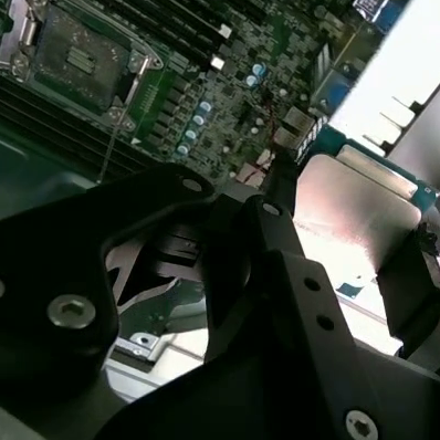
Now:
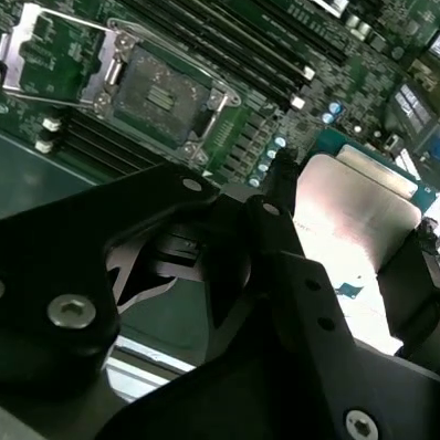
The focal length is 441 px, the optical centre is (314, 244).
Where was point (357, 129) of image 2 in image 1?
[283, 93]
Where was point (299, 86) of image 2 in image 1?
[217, 45]
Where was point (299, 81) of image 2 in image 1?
[217, 40]
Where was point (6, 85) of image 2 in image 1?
out of view
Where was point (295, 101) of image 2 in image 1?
[215, 61]
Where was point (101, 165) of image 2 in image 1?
[26, 132]
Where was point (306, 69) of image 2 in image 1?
[222, 26]
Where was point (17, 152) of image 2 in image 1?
out of view
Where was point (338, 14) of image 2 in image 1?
out of view
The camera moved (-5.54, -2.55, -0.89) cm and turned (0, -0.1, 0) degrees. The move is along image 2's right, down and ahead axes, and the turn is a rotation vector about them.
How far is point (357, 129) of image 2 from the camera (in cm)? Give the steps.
Same point in image 1: (283, 93)
Lens distortion: small
With the camera's turn undone = (283, 93) rotated by (0, 0.1, 0) degrees = (284, 93)
Shift in x = 284 - 357 = -73 px
Pixels from centre = 284 - 314 = -30 px
Depth = (focal length × move right - pixels from centre × move ahead) / shift = (441 × (-5.54) - (-30) × (-0.89)) / (-73) = (-2443.14 - 26.7) / (-73) = -2469.84 / (-73) = 33.8 cm
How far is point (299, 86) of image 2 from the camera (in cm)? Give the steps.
Same point in image 1: (217, 45)
Lens distortion: small
With the camera's turn undone = (217, 45) rotated by (0, 0.1, 0) degrees = (218, 45)
Shift in x = 218 - 299 = -81 px
Pixels from centre = 218 - 314 = -96 px
Depth = (focal length × move right - pixels from centre × move ahead) / shift = (441 × (-5.54) - (-96) × (-0.89)) / (-81) = (-2443.14 - 85.44) / (-81) = -2528.58 / (-81) = 31.2 cm
